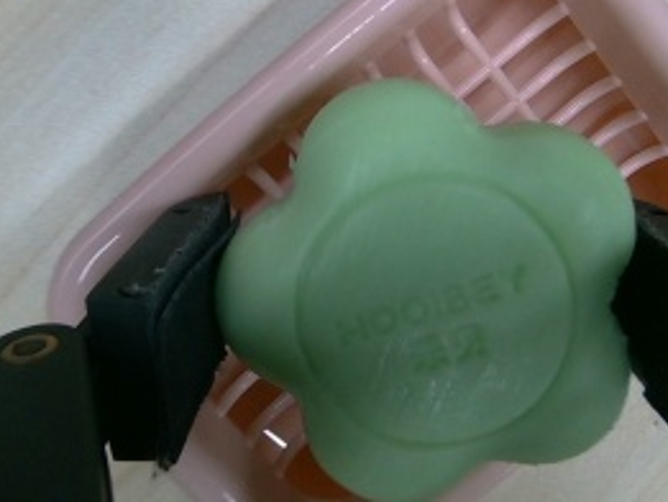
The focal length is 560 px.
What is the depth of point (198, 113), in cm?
12.3
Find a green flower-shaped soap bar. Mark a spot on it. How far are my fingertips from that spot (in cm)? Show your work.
Where the fingertips would meet: at (411, 231), depth ≈ 11.4 cm
Green flower-shaped soap bar: at (418, 280), depth ≈ 7.4 cm
Forward = object depth − fingertip depth = 7.4 − 11.4 = -4.0 cm
Right of the fingertips ≈ -0.2 cm
Down from the fingertips ≈ 0.4 cm
Total distance = √(forward² + right² + down²) = √((-4.0)² + (-0.2)² + 0.4²) = 4.0 cm
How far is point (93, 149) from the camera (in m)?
0.123
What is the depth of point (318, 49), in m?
0.093
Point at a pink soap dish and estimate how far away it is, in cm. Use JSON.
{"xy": [520, 14], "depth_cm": 11.5}
